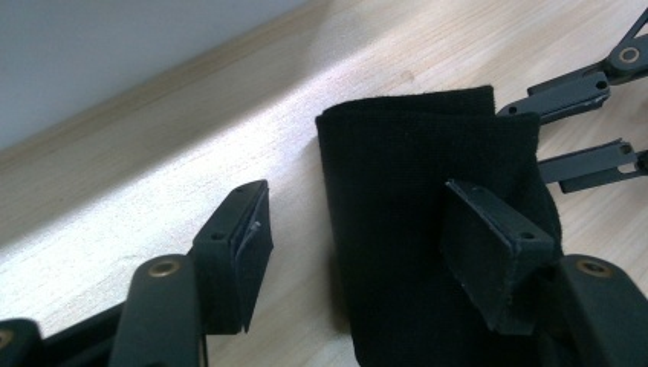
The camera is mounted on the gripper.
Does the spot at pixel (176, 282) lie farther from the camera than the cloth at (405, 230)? no
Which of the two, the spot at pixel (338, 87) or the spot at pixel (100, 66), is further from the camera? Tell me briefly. The spot at pixel (338, 87).
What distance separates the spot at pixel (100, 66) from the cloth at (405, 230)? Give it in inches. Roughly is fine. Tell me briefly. 4 in or so.
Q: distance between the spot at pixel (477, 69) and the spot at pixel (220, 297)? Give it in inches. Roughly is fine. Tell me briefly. Approximately 6 in.
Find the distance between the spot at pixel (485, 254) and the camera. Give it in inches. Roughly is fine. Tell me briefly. Around 3 in.
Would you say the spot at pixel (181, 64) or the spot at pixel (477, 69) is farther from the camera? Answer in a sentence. The spot at pixel (477, 69) sits farther back.
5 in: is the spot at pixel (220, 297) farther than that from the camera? no
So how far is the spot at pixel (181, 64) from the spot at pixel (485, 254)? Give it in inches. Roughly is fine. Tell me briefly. ~5 in
